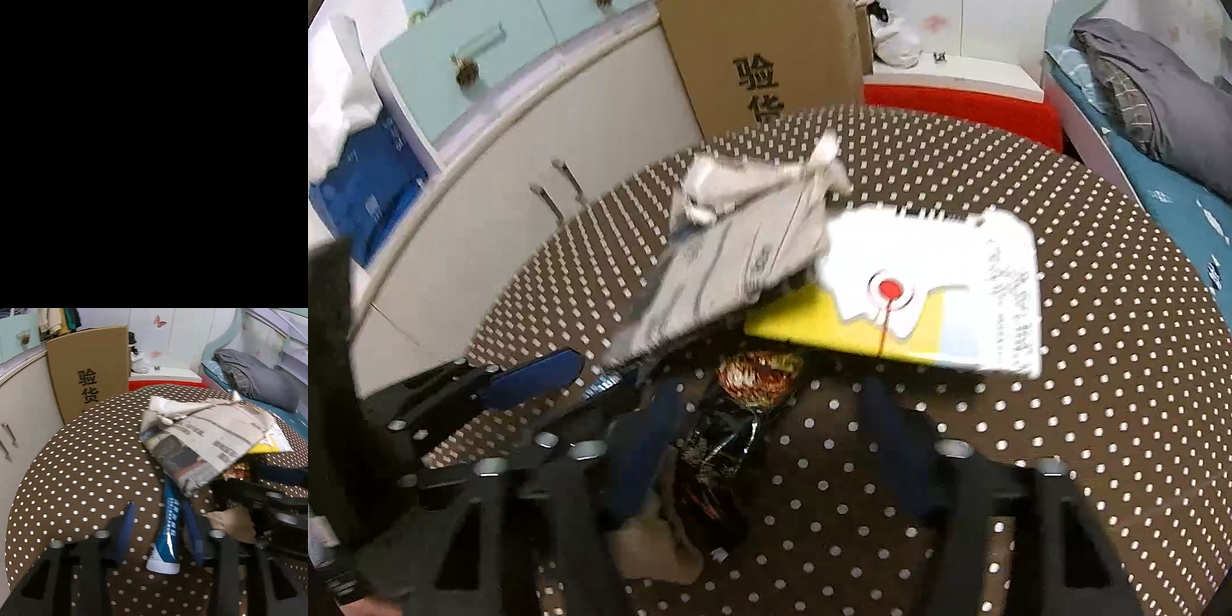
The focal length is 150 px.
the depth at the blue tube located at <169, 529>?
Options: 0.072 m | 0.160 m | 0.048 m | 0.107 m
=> 0.107 m
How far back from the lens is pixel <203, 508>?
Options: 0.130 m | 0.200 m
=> 0.130 m
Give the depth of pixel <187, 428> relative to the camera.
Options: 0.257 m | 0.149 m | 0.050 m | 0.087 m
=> 0.149 m
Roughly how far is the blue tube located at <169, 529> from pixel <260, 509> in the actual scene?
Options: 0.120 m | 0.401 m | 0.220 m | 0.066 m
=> 0.066 m
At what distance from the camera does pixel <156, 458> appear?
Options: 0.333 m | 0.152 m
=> 0.152 m
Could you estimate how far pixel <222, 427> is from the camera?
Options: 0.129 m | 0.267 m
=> 0.129 m
